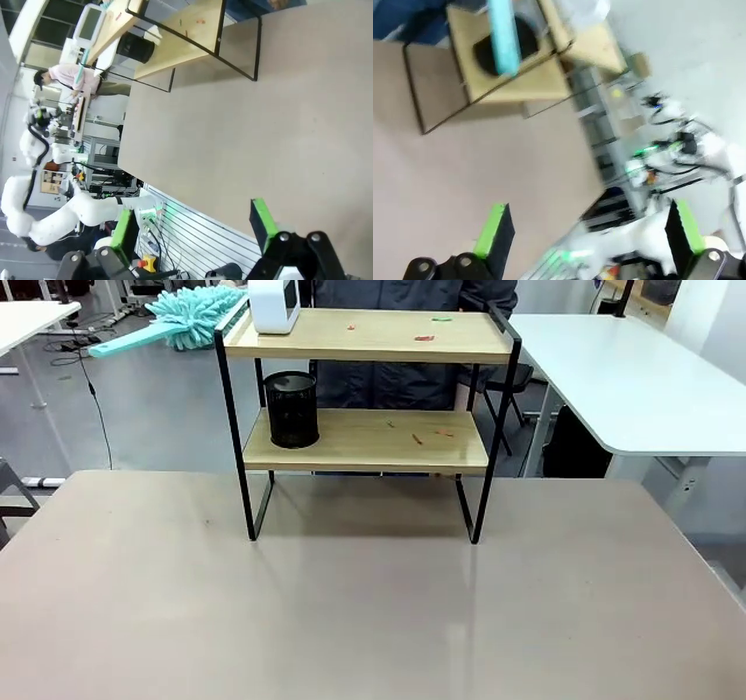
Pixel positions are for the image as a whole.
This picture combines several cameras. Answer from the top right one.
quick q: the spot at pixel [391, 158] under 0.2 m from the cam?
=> No.
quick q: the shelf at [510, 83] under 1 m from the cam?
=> Yes.
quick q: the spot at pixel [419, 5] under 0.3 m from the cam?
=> No.
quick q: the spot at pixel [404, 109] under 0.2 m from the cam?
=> No.
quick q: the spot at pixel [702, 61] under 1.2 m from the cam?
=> No.
